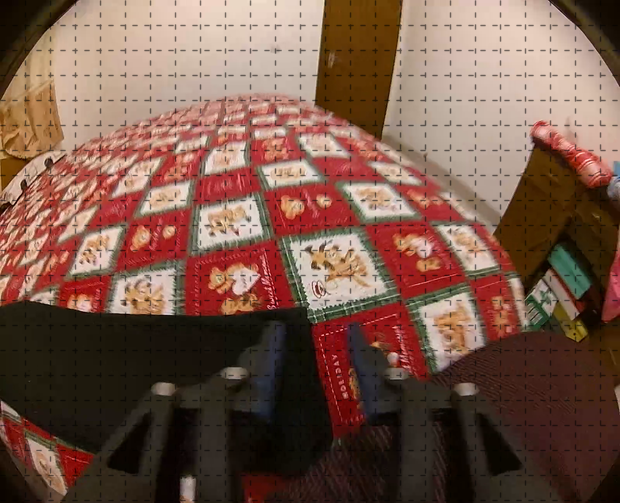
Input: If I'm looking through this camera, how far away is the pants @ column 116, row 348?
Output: Maybe 13.7 cm.
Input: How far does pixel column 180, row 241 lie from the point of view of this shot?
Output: About 22.0 cm.
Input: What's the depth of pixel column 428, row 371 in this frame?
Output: Looks like 15.6 cm.
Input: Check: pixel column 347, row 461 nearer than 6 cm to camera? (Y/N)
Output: N.
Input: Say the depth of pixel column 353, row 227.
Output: Around 25.1 cm.
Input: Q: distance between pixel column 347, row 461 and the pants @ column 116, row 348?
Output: 19.1 cm or so.
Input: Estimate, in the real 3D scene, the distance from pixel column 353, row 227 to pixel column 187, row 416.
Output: They're about 22.8 cm apart.
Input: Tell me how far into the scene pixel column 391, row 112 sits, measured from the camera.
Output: Somewhere near 201.6 cm.
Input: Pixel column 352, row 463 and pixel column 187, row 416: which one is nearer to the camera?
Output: Should be pixel column 187, row 416.
